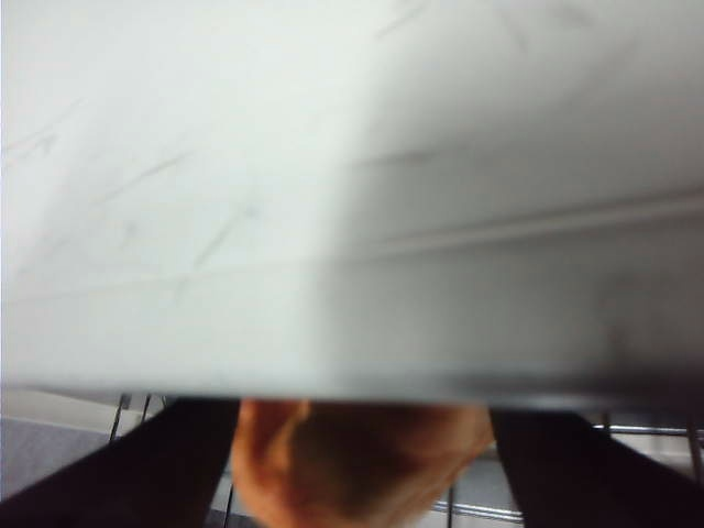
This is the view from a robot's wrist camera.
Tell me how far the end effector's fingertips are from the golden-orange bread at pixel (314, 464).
Roughly 1.1 inches.
